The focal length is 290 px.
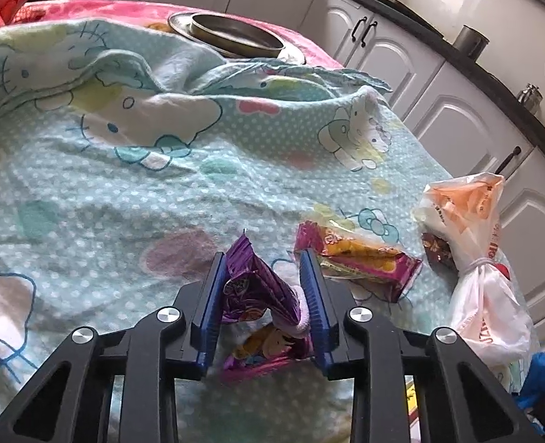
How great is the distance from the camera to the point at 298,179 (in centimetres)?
20.3

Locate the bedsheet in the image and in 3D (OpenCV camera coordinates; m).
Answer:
(84, 186), at (-0.095, -0.016, 0.122)

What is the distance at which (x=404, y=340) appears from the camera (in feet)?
0.236

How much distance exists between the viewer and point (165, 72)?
183mm

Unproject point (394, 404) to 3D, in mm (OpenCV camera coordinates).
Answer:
(26, 39, 47)

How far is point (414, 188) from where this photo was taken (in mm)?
272

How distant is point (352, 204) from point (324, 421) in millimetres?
152

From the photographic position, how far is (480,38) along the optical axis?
2.483 ft

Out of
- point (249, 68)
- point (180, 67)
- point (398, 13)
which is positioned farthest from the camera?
point (398, 13)

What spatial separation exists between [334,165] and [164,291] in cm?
17.2

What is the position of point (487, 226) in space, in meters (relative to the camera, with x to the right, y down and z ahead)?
(0.169, 0.008, 0.180)

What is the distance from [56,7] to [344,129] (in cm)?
43.9

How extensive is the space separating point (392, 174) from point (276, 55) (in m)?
0.204

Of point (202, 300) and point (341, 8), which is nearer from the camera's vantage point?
point (202, 300)

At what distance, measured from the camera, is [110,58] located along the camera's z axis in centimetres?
15.1

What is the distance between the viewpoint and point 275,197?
0.178 m

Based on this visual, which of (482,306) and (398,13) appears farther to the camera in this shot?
(398,13)

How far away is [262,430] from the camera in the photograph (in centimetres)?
9.7
